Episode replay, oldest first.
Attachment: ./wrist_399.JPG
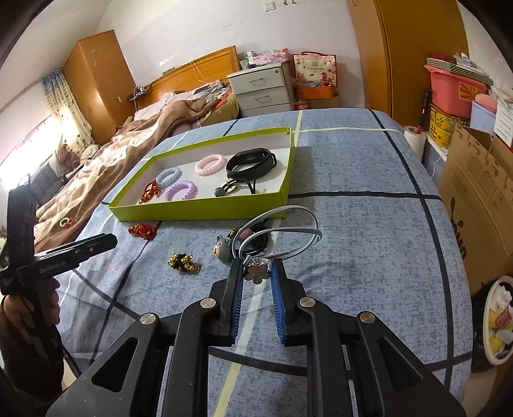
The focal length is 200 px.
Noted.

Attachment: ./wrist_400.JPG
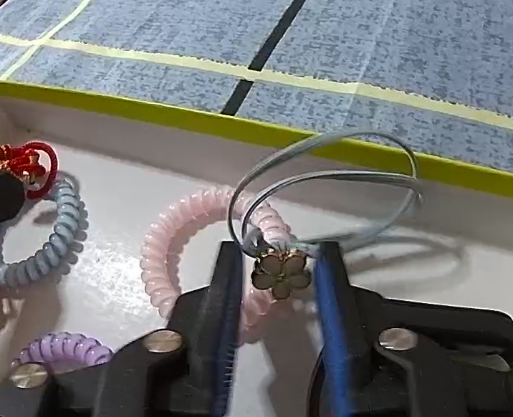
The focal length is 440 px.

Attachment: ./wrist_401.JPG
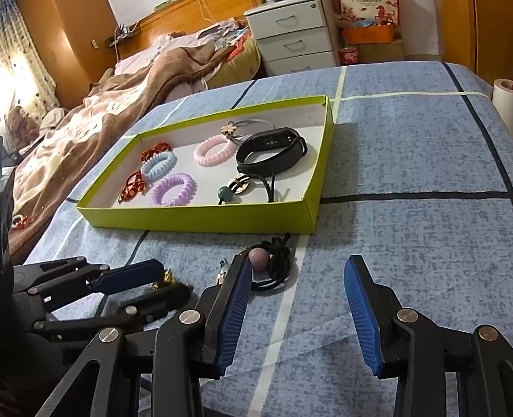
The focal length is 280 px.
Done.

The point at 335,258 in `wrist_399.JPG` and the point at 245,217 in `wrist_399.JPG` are ten centimetres apart.
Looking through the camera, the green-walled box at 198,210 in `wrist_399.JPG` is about twenty centimetres away.
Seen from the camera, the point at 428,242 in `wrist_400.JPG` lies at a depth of fourteen centimetres.
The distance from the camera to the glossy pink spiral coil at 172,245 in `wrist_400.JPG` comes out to fifteen centimetres.
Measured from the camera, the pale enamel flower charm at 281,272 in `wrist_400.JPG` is twelve centimetres away.
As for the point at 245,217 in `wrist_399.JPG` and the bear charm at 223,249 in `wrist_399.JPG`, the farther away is the point at 245,217 in `wrist_399.JPG`.
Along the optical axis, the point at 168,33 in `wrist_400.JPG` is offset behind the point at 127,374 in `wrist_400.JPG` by sixteen centimetres.
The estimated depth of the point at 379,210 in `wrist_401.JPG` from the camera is eighteen centimetres.
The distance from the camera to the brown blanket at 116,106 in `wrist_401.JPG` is one hundred six centimetres.
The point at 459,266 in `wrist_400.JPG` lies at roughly thirteen centimetres from the camera.
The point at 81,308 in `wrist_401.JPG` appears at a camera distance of twenty-one centimetres.
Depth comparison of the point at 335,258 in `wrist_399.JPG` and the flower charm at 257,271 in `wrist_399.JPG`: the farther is the point at 335,258 in `wrist_399.JPG`.
